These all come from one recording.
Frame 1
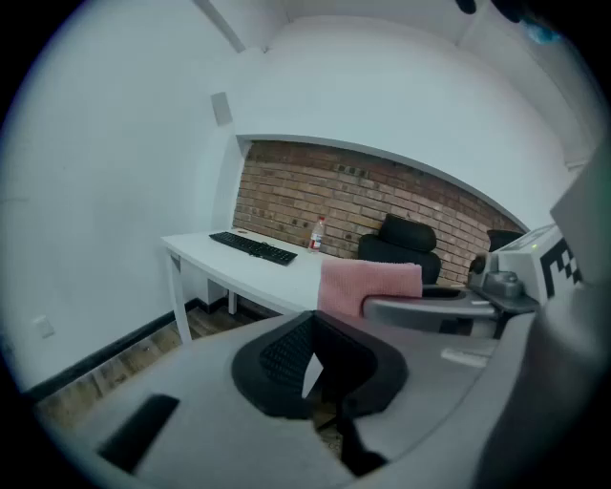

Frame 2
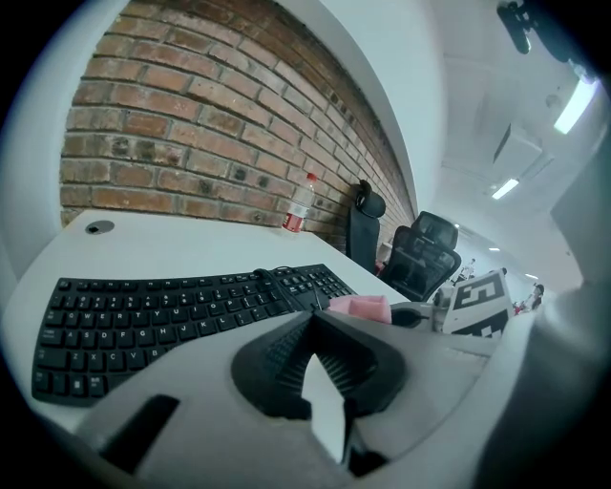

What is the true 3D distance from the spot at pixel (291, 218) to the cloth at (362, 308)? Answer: 33.6 cm.
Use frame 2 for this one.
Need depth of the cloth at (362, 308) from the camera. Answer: 18.2 cm.
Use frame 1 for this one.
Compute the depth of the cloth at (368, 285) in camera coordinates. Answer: 11.6 cm.
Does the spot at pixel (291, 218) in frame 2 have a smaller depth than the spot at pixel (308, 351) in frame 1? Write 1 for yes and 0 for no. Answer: 0
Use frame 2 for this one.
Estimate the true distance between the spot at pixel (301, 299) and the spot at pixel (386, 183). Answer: 117.9 cm.
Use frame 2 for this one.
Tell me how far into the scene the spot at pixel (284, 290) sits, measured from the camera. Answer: 20.0 cm.
